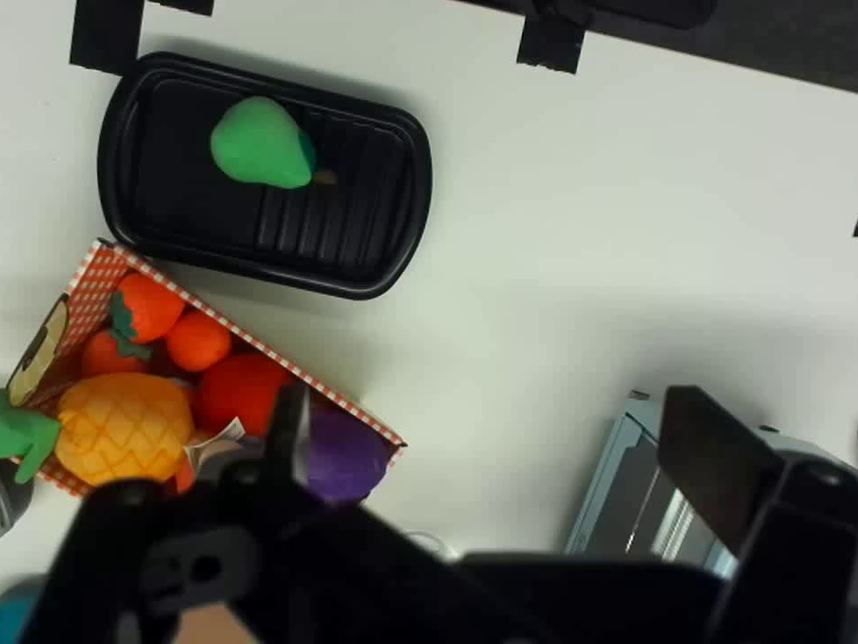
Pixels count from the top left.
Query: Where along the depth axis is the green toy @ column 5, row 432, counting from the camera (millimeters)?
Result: 439 mm
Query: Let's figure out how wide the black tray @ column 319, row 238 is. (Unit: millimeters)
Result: 152 mm
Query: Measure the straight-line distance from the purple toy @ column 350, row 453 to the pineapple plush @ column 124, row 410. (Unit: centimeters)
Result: 16.1 cm
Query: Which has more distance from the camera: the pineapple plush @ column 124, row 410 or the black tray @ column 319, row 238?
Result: The black tray
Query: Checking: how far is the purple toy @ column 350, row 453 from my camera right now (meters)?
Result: 0.470 m
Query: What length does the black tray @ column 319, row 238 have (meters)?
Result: 0.257 m
